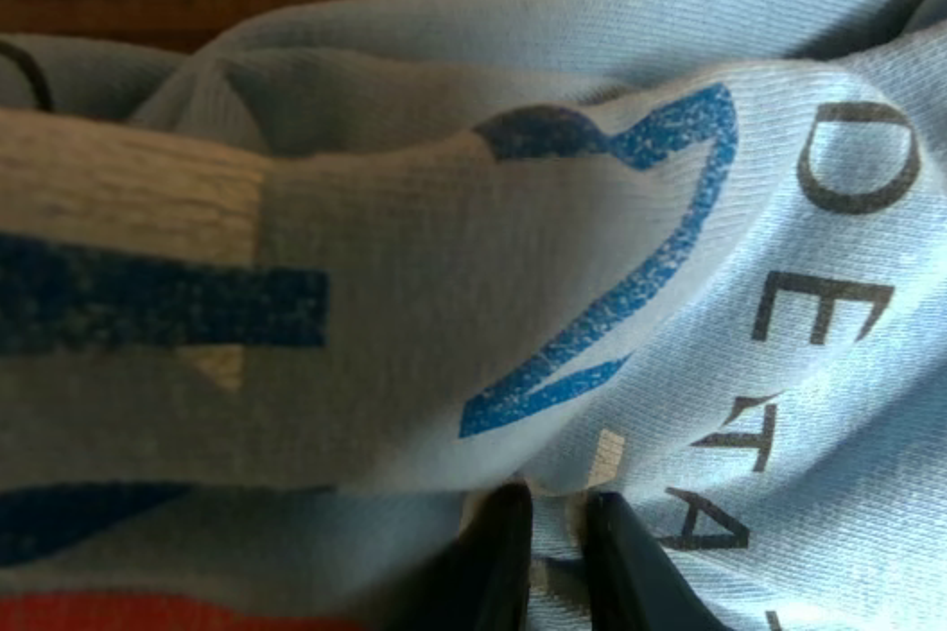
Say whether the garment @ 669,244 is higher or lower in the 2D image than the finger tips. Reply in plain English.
The garment @ 669,244 is higher in the 2D image.
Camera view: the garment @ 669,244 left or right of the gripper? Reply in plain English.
For alignment with the garment @ 669,244, the direction of travel is right.
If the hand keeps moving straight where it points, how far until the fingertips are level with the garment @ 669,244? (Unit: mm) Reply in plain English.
Along the tool axis, the garment @ 669,244 sits beyond the tool tip by 7 mm.
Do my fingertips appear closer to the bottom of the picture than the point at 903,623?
No.
